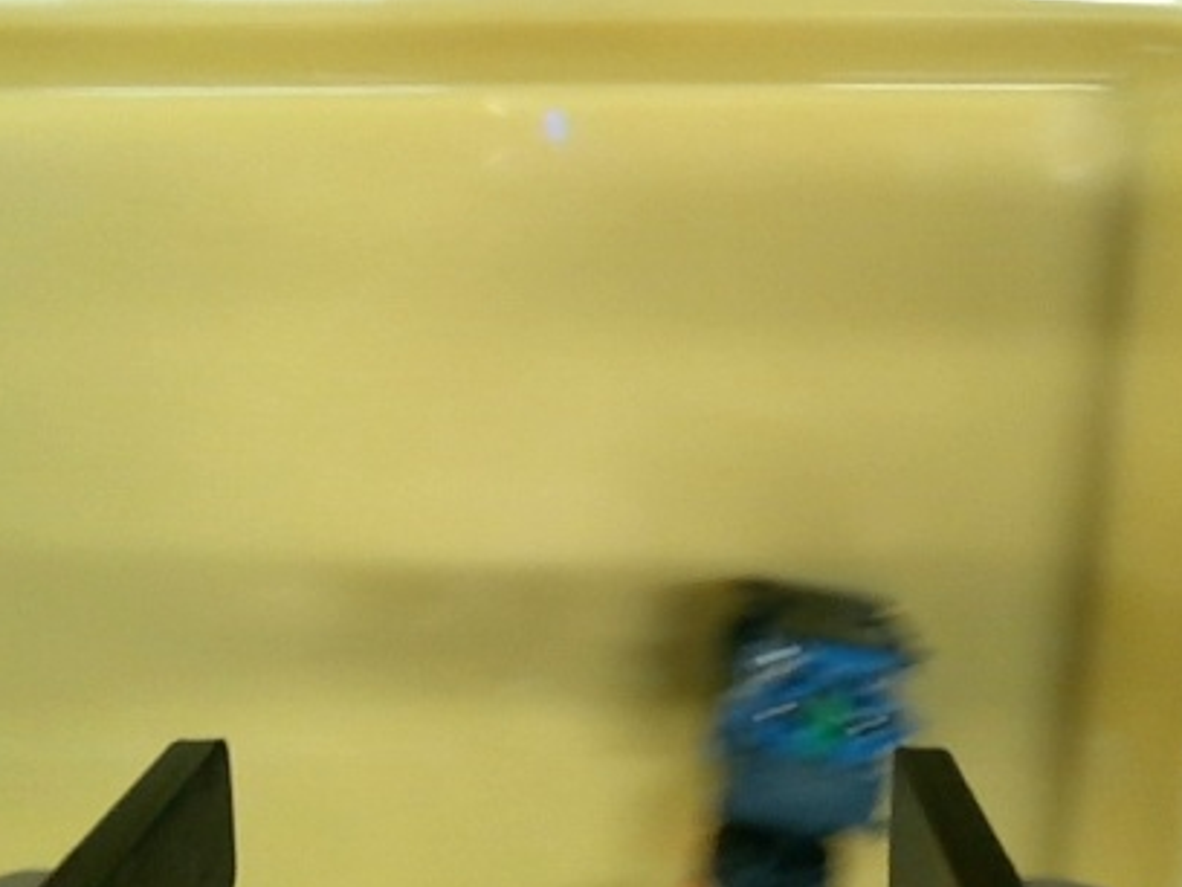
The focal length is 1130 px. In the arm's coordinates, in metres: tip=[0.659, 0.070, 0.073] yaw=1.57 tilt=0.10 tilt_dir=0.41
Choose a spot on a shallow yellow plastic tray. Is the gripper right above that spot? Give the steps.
Shallow yellow plastic tray: at (296, 346)
Where the gripper would land: (578, 575)
Offset right in the picture ~ -0.054 m
Offset up in the picture ~ 0.051 m
Picture right, in the arm's axes = (cos(yaw), sin(yaw)) = (cos(1.57), sin(1.57)) = (0.001, 1.000)
Picture up, in the arm's axes = (-sin(yaw), cos(yaw)) = (-1.000, 0.001)
Move = offset right * picture right + offset up * picture up = -0.054 * (0.001, 1.000) + 0.051 * (-1.000, 0.001) = (-0.051, -0.054) m
Target = tip + move = (0.659, 0.070) + (-0.051, -0.054) = (0.608, 0.016) m
Length of the move = sqrt((-0.051)**2 + (-0.054)**2) = 0.074 m
Lined up (within 0.02 m)? 0.074 >= 0.02, so no
